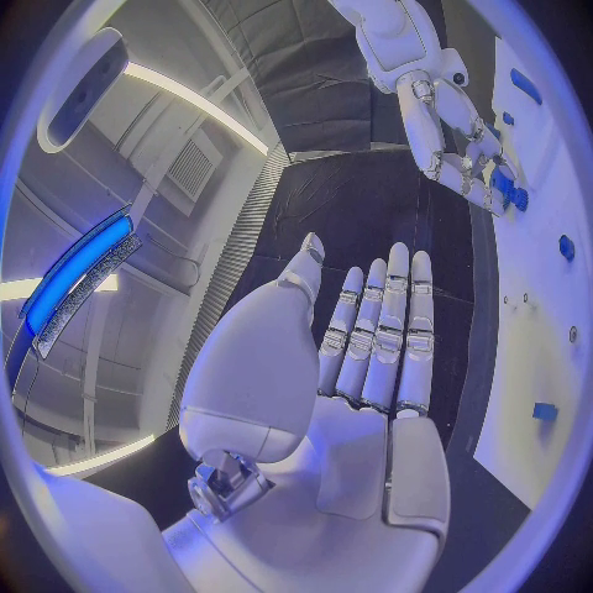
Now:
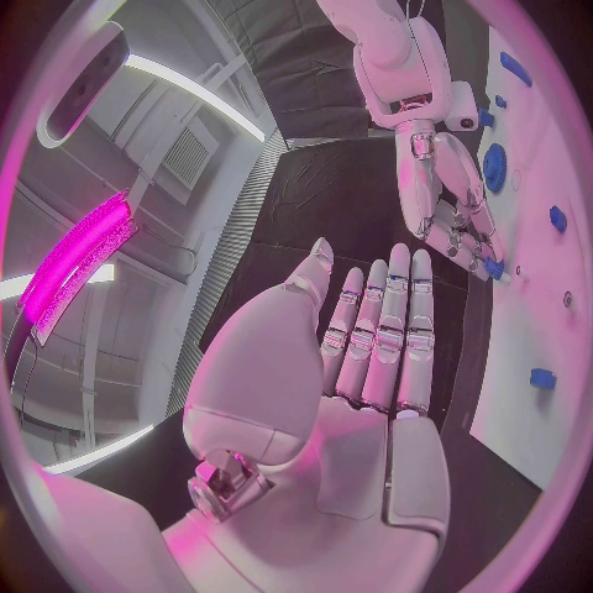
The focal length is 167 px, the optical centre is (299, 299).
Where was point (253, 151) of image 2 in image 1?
[257, 164]
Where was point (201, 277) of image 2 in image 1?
[204, 288]
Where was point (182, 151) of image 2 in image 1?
[186, 163]
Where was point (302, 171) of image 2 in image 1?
[304, 184]
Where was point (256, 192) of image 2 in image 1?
[259, 205]
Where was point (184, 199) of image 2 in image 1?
[188, 210]
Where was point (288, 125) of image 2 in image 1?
[291, 138]
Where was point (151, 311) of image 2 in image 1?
[153, 321]
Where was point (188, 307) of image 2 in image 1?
[190, 318]
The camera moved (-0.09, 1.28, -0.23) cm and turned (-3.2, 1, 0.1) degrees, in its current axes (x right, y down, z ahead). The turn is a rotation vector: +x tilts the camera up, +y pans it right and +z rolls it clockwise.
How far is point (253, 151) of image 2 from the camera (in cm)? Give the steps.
Match in image 1: (257, 164)
Lens distortion: too large to triangulate
Depth ≈ 183.5 cm
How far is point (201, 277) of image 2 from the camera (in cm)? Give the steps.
Match in image 1: (204, 288)
Lens distortion: too large to triangulate
Depth ≈ 161.0 cm
